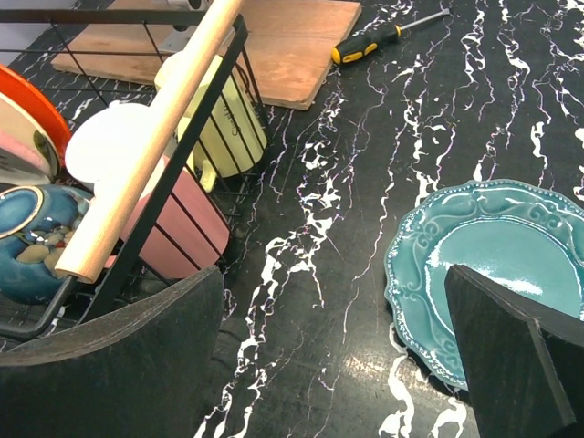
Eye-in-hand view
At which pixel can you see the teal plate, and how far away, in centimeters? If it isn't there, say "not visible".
501,265, 35.8cm
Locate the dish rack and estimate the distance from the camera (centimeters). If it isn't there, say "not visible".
150,137, 22.4cm
